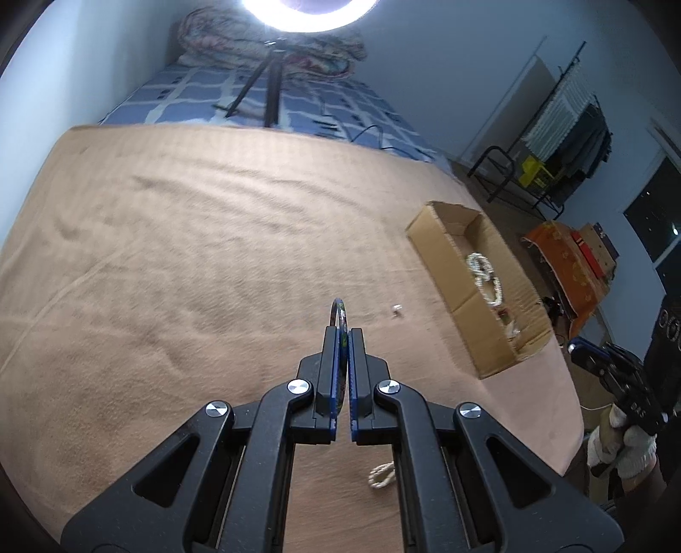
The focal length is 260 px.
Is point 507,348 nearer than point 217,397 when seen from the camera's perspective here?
No

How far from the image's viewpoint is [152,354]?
16.9 centimetres

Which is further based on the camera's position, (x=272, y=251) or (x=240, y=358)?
(x=272, y=251)

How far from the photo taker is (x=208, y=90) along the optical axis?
0.53 metres

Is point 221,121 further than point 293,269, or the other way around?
point 221,121

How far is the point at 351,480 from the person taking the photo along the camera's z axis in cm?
16.9

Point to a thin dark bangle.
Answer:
(339, 314)

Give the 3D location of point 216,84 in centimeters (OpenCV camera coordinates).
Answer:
(-36.3, -54.1, 56.7)

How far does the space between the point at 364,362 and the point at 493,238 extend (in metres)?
0.43

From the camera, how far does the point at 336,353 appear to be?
10.1 centimetres

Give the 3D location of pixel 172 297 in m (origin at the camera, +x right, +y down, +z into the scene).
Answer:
(-0.154, 0.026, 0.205)

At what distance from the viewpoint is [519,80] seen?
1356mm

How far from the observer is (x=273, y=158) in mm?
387

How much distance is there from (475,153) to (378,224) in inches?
87.48

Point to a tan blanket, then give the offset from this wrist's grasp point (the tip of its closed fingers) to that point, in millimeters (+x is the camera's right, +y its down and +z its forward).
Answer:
(192, 255), offset (-151, -48, 107)

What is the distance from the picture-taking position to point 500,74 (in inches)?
51.98

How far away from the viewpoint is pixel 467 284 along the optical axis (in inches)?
11.71

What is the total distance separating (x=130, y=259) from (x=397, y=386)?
0.873ft

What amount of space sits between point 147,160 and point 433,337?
46.0 cm
